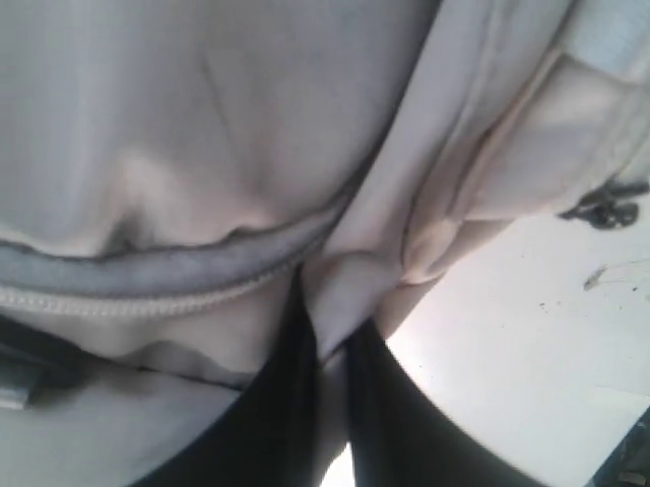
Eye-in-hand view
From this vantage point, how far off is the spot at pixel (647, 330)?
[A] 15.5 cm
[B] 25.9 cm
B

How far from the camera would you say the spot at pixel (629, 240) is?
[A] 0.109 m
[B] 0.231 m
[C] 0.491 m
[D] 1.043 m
B

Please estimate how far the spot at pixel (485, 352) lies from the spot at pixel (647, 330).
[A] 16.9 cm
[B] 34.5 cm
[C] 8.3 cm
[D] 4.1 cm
C

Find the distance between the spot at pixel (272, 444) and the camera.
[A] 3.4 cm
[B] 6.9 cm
B

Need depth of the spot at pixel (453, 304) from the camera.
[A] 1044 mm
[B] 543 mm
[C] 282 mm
C

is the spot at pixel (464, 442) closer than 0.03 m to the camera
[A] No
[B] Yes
A

